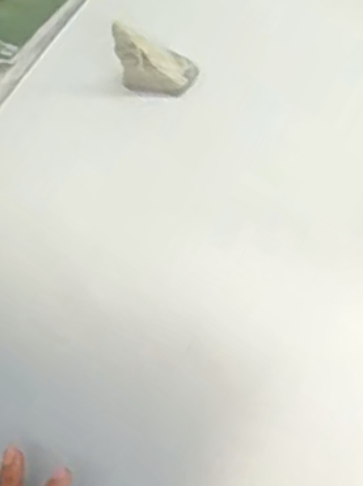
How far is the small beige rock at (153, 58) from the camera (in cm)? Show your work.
Endpoints: (111, 28), (198, 74)
Physical size: about 9.1 cm
Size in the image = sqrt((198 - 111)^2 + (74 - 28)^2) = 98 px
Focal length: about 750 px
Distance = focal length * physical size / size in the image = 750 * 9.1 / 98 = 69.6 cm
